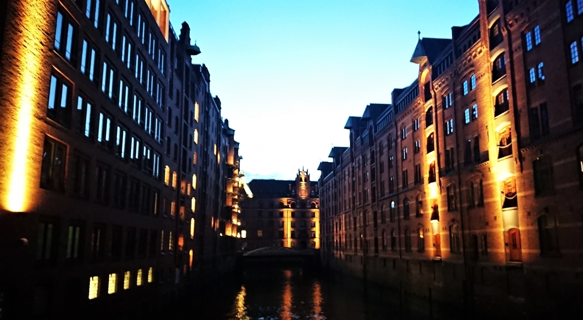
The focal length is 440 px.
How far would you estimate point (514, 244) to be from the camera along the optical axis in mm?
28344

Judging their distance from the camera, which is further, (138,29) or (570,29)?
(138,29)

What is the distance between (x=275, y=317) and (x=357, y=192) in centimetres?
3420

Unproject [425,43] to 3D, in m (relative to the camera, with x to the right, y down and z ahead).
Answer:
(13.51, -11.74, 44.06)

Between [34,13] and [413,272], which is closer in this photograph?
[34,13]

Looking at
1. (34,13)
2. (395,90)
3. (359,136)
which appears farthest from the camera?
(359,136)

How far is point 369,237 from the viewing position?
6116cm

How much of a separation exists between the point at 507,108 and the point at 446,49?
35.9ft

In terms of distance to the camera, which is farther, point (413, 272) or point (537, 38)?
point (413, 272)

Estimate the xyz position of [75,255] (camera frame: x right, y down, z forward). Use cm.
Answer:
(-1107, 488, 2233)

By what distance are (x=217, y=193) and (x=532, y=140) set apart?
52095 millimetres

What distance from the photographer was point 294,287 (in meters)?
64.6

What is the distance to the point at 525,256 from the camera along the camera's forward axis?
2662 centimetres

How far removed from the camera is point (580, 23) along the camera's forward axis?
22.8 metres

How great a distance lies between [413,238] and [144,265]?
26924 mm

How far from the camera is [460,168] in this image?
3544 centimetres

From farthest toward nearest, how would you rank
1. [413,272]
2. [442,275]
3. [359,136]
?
[359,136]
[413,272]
[442,275]

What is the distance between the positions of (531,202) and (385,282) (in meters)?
28.3

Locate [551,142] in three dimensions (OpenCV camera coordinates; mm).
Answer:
(14712, -977, 24734)

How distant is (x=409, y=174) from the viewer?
154ft

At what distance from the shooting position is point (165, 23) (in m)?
39.2

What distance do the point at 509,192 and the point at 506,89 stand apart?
698cm

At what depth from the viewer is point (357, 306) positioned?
4288cm
